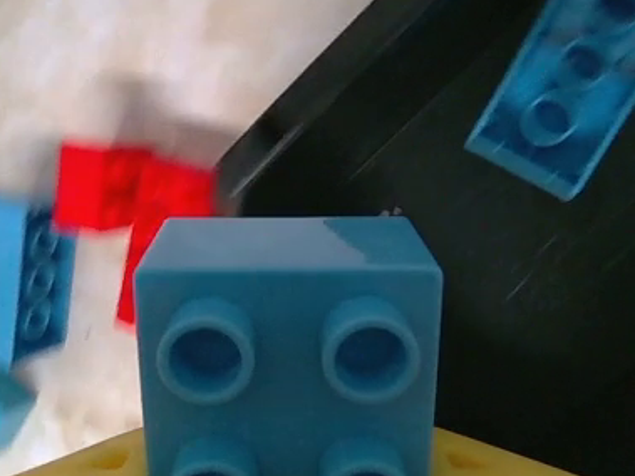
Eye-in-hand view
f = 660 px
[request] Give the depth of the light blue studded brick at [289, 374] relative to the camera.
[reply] 73 millimetres.
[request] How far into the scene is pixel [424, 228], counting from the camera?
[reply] 217 millimetres.
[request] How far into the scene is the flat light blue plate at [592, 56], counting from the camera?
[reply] 175 millimetres.
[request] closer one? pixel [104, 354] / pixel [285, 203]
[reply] Pixel [285, 203].
